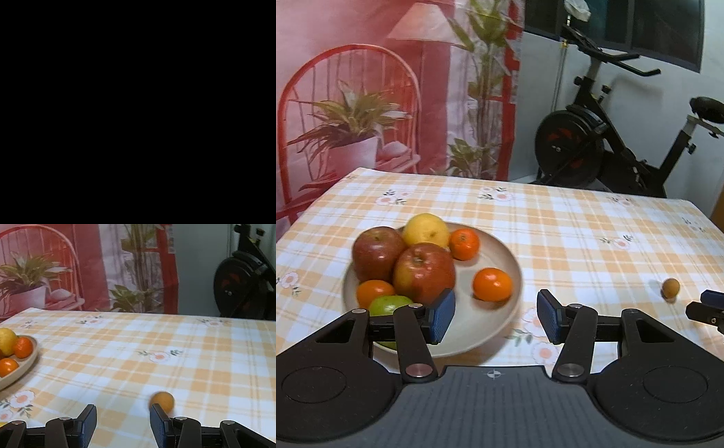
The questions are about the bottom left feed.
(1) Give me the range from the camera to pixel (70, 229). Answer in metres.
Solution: 0.744
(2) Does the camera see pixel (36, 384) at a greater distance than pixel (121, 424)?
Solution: yes
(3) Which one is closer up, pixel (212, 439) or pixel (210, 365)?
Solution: pixel (212, 439)
